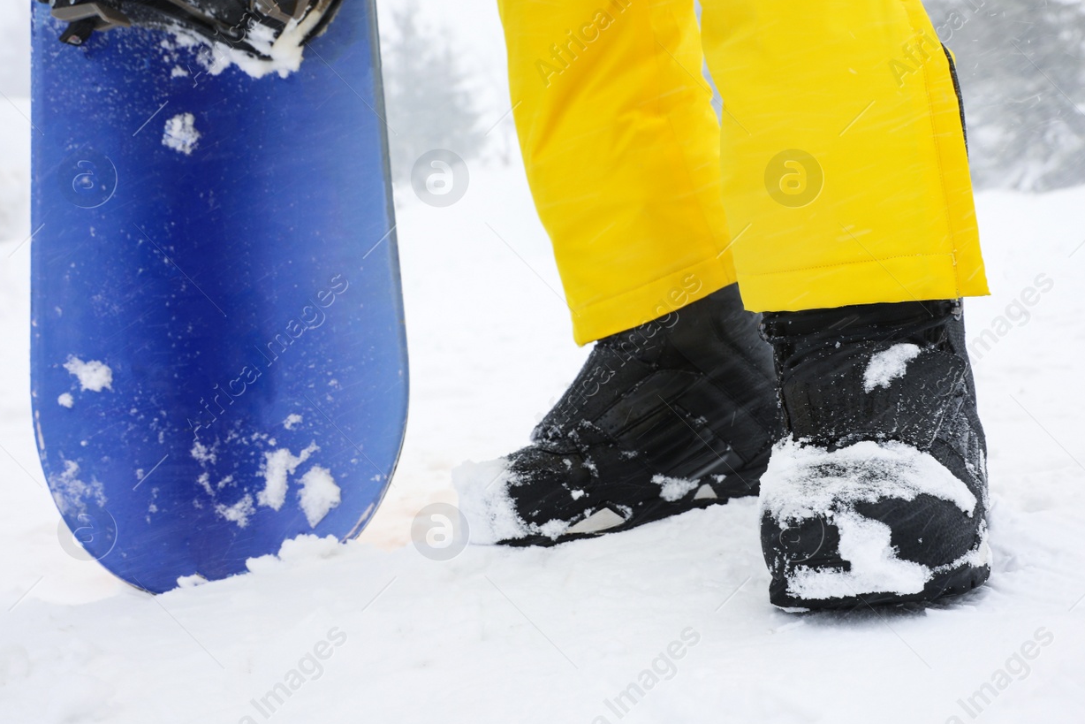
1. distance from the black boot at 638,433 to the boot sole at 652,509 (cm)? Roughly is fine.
5 cm
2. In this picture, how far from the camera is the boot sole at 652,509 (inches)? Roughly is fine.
24 in
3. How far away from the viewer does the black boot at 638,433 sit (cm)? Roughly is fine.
59 cm
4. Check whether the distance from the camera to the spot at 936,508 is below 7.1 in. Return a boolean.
false
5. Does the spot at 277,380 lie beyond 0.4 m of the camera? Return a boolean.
true
